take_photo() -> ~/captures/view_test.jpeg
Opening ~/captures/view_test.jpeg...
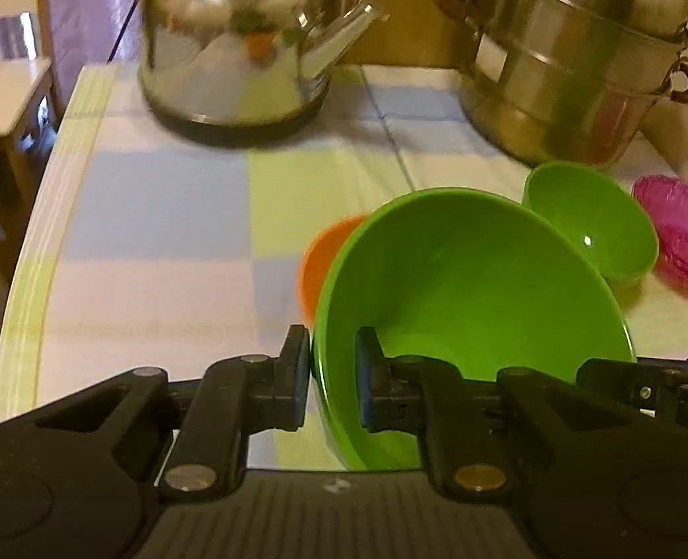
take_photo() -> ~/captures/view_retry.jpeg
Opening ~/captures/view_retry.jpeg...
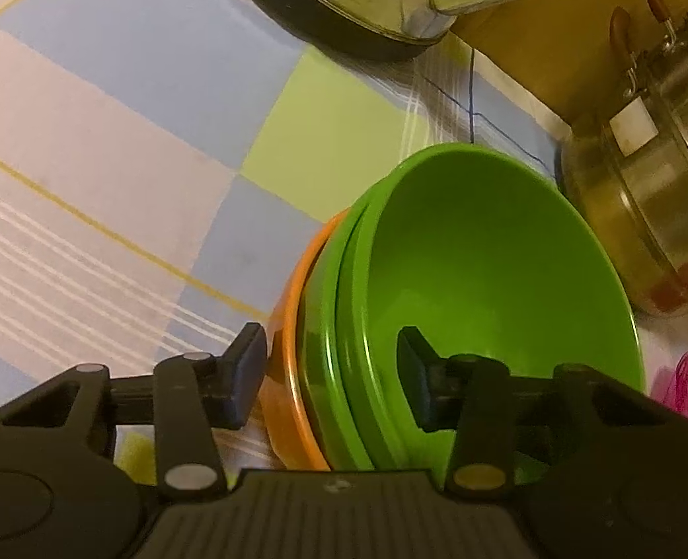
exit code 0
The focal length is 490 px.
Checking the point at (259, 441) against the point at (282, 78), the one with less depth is the point at (259, 441).
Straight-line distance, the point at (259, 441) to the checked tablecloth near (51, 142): 17.1 cm.
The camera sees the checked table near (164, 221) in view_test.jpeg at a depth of 43.4 cm.
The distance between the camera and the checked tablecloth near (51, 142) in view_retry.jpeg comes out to 20.2 cm.
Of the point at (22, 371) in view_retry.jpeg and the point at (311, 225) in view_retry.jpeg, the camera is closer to the point at (22, 371) in view_retry.jpeg.
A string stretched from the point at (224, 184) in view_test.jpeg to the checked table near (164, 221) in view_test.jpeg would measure 7.5 cm.
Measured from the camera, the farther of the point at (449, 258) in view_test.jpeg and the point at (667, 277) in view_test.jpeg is the point at (667, 277) in view_test.jpeg.
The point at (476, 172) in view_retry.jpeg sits 18.5 cm from the camera.
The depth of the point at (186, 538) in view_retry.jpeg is 5.2 cm.
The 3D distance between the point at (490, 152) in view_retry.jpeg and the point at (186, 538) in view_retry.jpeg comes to 16.8 cm.
